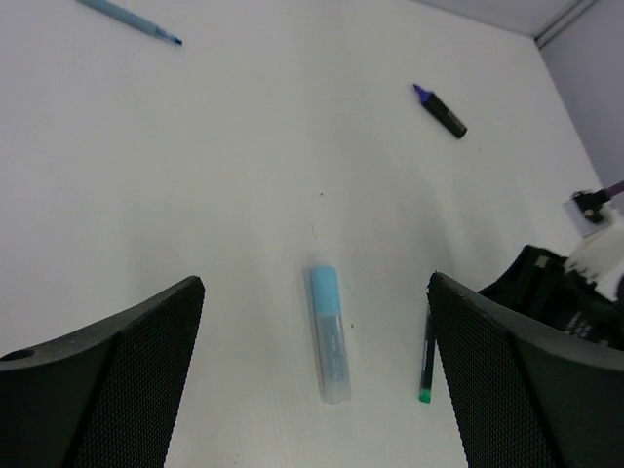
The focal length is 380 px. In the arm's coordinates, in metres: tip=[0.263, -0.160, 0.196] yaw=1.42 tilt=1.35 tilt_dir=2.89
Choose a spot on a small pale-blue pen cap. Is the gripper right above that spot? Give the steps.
Small pale-blue pen cap: at (324, 277)
Spot straight below the gripper: (218, 351)
Offset right in the picture ≈ 0.084 m
Offset up in the picture ≈ 0.068 m
Picture right, in the arm's axes = (cos(yaw), sin(yaw)) = (cos(1.42), sin(1.42)) = (0.150, 0.989)
Picture up, in the arm's axes = (-sin(yaw), cos(yaw)) = (-0.989, 0.150)
Move = offset right × picture right + offset up × picture up = 0.084 × (0.150, 0.989) + 0.068 × (-0.989, 0.150) = (-0.055, 0.093) m
Goal = tip + move = (0.263, -0.160) + (-0.055, 0.093) = (0.208, -0.067) m
Distance to move = √((-0.055)² + 0.093²) = 0.108 m
Lined up (within 0.02 m)? 0.108 ≥ 0.02, so no
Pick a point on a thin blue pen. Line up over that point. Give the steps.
Thin blue pen: at (139, 21)
Spot straight below the gripper: (218, 351)
Offset right in the picture ≈ -0.116 m
Offset up in the picture ≈ 0.307 m
Picture right, in the arm's axes = (cos(yaw), sin(yaw)) = (cos(1.42), sin(1.42)) = (0.150, 0.989)
Picture up, in the arm's axes = (-sin(yaw), cos(yaw)) = (-0.989, 0.150)
Move = offset right × picture right + offset up × picture up = -0.116 × (0.150, 0.989) + 0.307 × (-0.989, 0.150) = (-0.321, -0.069) m
Goal = tip + move = (0.263, -0.160) + (-0.321, -0.069) = (-0.058, -0.229) m
Distance to move = √((-0.321)² + (-0.069)²) = 0.328 m
Lined up before the move (within 0.02 m)? 0.328 ≥ 0.02, so no
